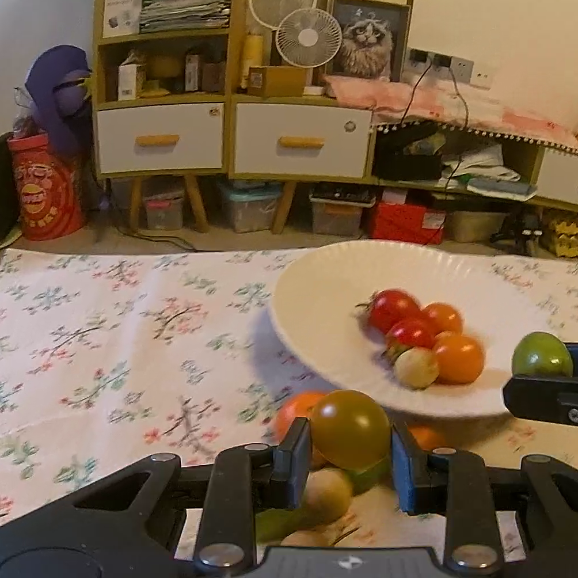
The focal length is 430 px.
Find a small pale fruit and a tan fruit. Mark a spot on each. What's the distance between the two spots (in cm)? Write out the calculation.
Small pale fruit: pixel (415, 367), depth ≈ 26.1 cm
Tan fruit: pixel (328, 494), depth ≈ 20.4 cm
Offset in the image plane ≈ 7.8 cm
Depth offset = 26.1 - 20.4 = 5.7 cm
Total distance = sqrt(offset in the image plane^2 + depth offset^2) = sqrt(7.8^2 + 5.7^2) = 9.7 cm
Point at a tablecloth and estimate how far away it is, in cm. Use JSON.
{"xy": [75, 341], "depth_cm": 28.6}
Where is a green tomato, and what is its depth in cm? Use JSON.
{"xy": [542, 354], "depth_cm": 16.3}
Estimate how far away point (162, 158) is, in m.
1.022
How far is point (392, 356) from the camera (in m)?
0.288
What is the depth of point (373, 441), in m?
0.145
